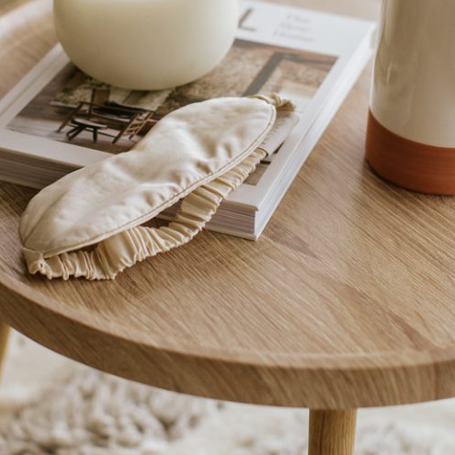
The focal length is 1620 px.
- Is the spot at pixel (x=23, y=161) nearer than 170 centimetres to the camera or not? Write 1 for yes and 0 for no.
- 1
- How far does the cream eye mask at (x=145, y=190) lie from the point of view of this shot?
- 91.6 centimetres.
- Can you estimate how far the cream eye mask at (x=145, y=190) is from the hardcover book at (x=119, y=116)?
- 11.1 centimetres.
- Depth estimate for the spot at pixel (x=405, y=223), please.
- 95.7 centimetres.
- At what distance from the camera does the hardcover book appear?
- 101.9 centimetres.
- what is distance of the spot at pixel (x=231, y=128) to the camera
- 95.3 centimetres.
